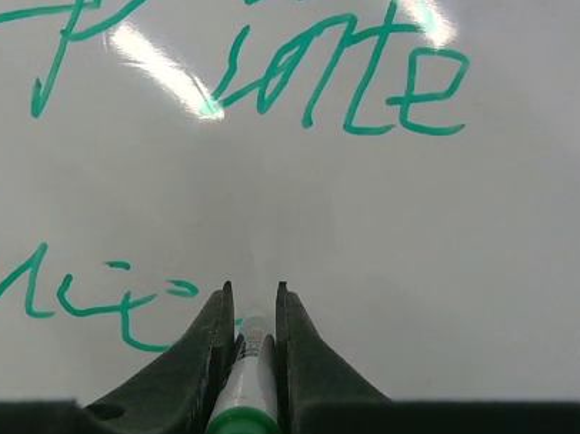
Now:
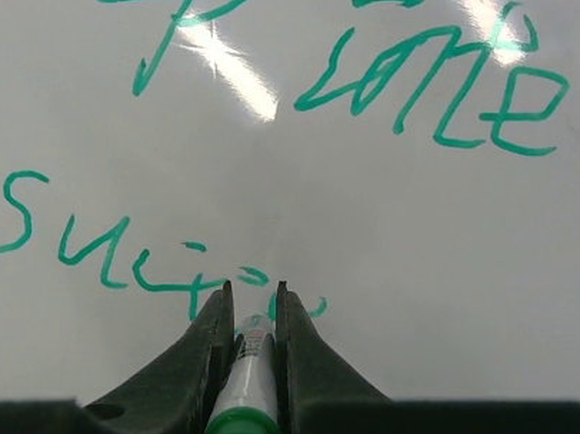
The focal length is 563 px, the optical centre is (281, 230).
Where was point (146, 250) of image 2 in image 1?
[69, 275]
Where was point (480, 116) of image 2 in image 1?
[387, 101]
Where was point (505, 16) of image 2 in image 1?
out of view
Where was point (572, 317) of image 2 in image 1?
[501, 289]
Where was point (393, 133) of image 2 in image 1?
[303, 127]
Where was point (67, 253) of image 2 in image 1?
out of view
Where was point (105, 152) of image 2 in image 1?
[11, 179]
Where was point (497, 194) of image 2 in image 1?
[414, 177]
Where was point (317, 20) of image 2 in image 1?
[211, 21]
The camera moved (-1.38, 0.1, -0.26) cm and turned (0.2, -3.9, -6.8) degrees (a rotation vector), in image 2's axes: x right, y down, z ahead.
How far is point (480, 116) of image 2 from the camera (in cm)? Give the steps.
Match in image 1: (387, 101)
Lens distortion: small
Without the rotation = (387, 101) rotated by (-0.2, 3.9, 6.8) degrees = (442, 117)
Disparity in x = 442 - 480 = -38 px
Pixels from centre = 442 - 281 = 161 px
Depth = (focal length × move right - pixels from centre × move ahead) / disparity = (563 × (-1.38) - 161 × (-0.26)) / (-38) = (-776.94 - (-41.86)) / (-38) = -735.08 / (-38) = 19.3 cm
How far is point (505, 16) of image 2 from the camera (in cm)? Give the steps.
Match in image 1: out of view, so can't triangulate
Estimated depth ≈ 17.6 cm
